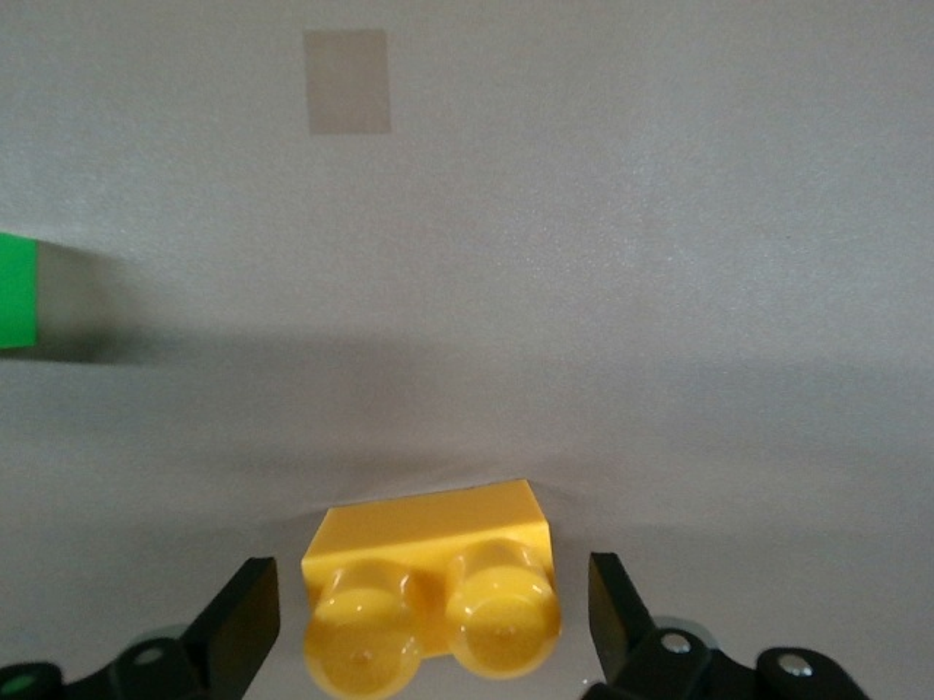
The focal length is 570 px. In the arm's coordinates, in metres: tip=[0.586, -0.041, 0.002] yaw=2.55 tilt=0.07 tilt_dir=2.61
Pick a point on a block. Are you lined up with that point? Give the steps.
Block: at (431, 584)
Where the gripper would land: (436, 569)
Offset right in the image ~ -0.001 m
Offset up in the image ~ 0.008 m (measured parallel to the ground, though from here the point appears below the landing spot)
Image right, in the arm's axes = (cos(yaw), sin(yaw)) = (cos(2.55), sin(2.55)) = (-0.830, 0.558)
Image up, in the arm's axes = (-sin(yaw), cos(yaw)) = (-0.558, -0.830)
Move = offset right * image right + offset up * image up = -0.001 * (-0.830, 0.558) + 0.008 * (-0.558, -0.830) = (-0.004, -0.007) m
Target = tip + move = (0.586, -0.041) + (-0.004, -0.007) = (0.582, -0.048) m
Length of the move = sqrt((-0.004)**2 + (-0.007)**2) = 0.008 m
Lined up (within 0.02 m)? 0.008 < 0.02, so yes
